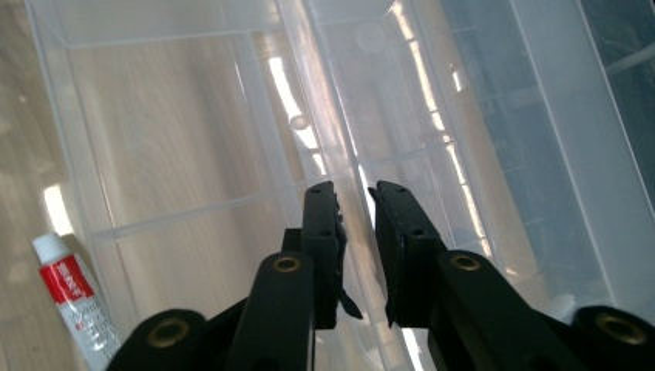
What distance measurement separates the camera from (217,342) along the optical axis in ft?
0.20

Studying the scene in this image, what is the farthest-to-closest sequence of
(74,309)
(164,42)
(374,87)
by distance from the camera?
(374,87) → (164,42) → (74,309)

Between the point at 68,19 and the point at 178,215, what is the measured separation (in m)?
0.17

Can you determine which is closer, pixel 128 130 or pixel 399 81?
pixel 128 130

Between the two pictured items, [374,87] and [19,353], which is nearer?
[19,353]

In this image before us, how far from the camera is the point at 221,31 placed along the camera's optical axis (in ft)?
0.93

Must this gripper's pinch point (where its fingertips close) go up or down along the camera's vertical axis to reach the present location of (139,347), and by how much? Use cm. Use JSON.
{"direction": "down", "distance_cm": 1.9}

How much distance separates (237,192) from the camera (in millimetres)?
265

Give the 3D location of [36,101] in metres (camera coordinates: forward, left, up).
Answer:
(0.235, 0.205, 0.060)

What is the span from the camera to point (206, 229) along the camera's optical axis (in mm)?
255

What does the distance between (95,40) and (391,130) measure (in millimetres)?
248

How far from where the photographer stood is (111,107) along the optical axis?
249 mm

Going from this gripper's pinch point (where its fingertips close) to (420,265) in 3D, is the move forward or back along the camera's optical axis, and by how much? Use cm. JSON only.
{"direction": "back", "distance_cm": 3.6}

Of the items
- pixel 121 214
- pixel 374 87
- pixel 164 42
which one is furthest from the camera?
pixel 374 87

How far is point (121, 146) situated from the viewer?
0.25 meters

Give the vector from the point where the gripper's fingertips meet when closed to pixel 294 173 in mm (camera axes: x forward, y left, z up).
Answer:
(168, 36, 16)

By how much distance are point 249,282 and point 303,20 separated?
22.8 cm

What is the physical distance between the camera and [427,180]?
12.20 inches

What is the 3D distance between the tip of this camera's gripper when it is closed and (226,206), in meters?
0.17

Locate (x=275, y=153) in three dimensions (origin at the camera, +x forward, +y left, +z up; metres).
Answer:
(0.279, 0.042, 0.026)

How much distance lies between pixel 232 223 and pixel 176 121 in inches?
3.56

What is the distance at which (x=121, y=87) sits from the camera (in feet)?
0.83

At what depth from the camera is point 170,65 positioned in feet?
0.87

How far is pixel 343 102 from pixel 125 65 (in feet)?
0.57

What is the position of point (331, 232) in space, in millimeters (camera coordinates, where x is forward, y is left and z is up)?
(80, -1, -11)

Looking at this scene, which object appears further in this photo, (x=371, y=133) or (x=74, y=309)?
(x=371, y=133)

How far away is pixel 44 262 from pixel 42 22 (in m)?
0.17
